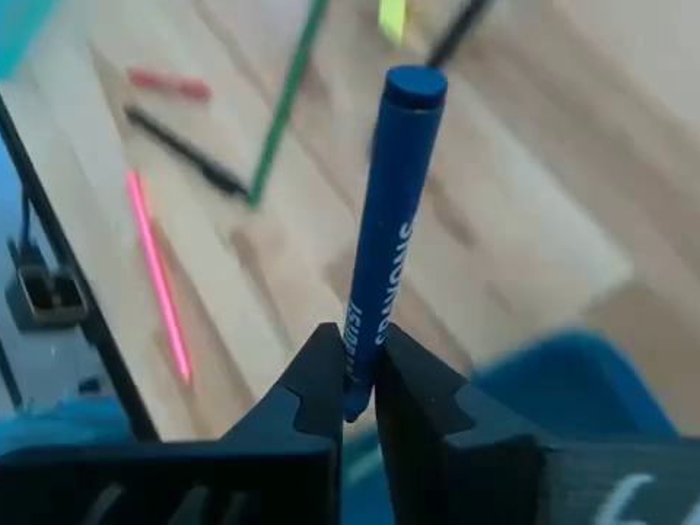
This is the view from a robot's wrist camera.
Q: depth check: pixel [413, 368] vs pixel [82, 38], which is farther
A: The more distant is pixel [82, 38].
Q: In the actual world, pixel [413, 368] is how far from pixel [66, 158] in mm? No need to be exact.
A: Estimated: 422 millimetres.
Q: From where this photo was taken, how far away is pixel [471, 212] in mm? No need to be exact.
A: I'd say 258 millimetres.
